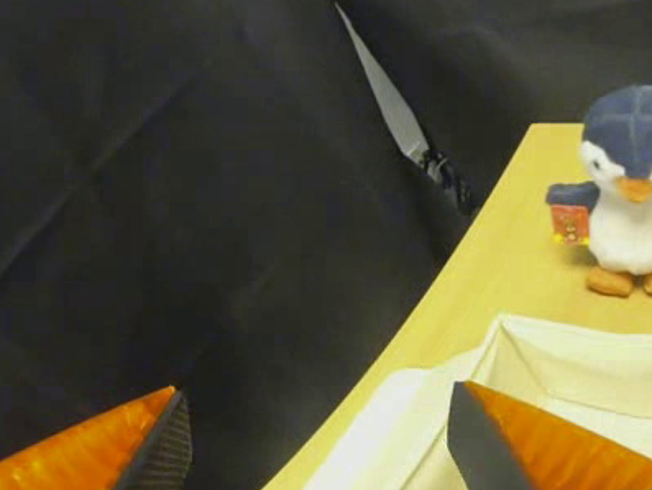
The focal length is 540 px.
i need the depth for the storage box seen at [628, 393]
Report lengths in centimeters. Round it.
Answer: The storage box seen at [628, 393] sits about 36 cm away.
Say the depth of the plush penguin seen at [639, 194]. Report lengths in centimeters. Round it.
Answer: Close to 39 cm.
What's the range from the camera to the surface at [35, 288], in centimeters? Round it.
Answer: About 74 cm.
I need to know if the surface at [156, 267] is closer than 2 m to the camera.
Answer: yes
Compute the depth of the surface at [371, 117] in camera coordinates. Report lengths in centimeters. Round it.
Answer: Roughly 107 cm from the viewpoint.
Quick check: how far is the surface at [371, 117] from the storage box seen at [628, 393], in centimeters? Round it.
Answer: About 84 cm, straight-line.
